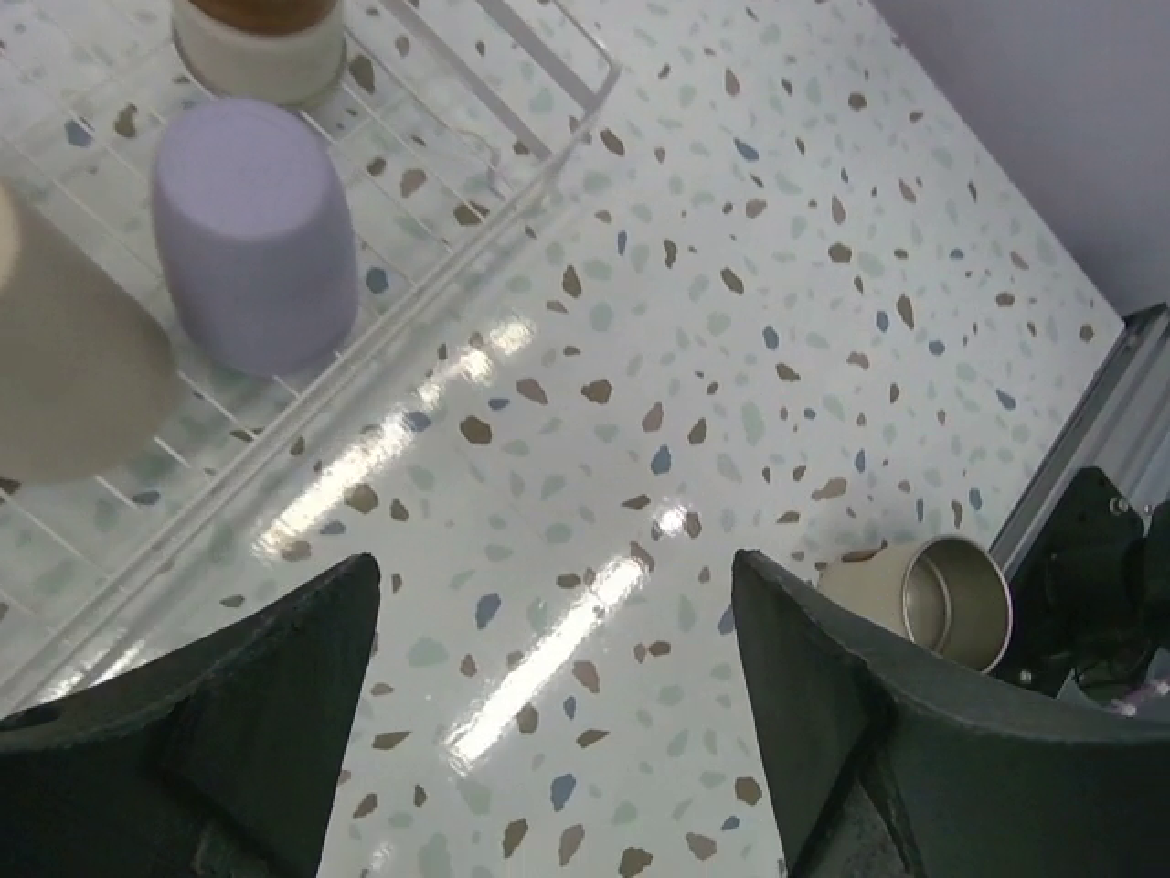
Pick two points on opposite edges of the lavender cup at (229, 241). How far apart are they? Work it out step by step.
Actual span ≈ 6.6 cm
Opposite edges: (162, 259), (348, 212)
Span in the image = √((348 − 162)² + (259 − 212)²) = 192 px
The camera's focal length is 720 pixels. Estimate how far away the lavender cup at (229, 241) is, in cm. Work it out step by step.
Distance = focal length × actual span ÷ span in the image = 720 × 6.6 ÷ 192 = 24.8 cm
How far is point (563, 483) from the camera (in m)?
0.407
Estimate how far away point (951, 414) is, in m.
0.523
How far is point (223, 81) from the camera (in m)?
0.324
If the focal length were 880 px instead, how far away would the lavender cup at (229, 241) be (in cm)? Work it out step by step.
Distance = focal length × actual span ÷ span in the image = 880 × 6.6 ÷ 192 = 30.2 cm
